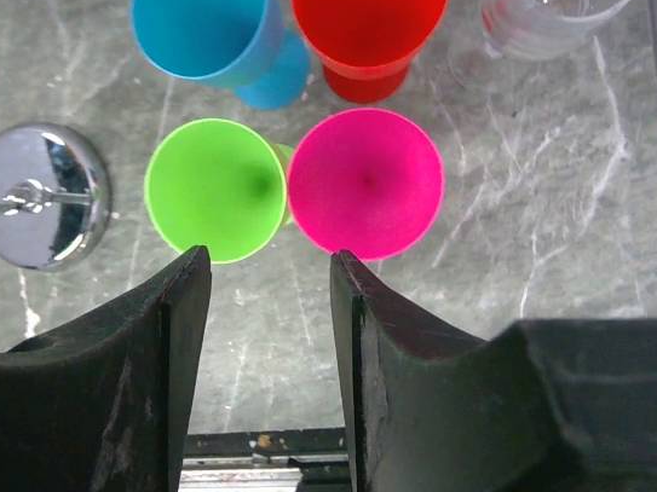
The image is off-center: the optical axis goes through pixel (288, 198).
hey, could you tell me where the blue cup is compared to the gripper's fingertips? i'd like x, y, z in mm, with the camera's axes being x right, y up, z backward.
(-54, 140, -189)
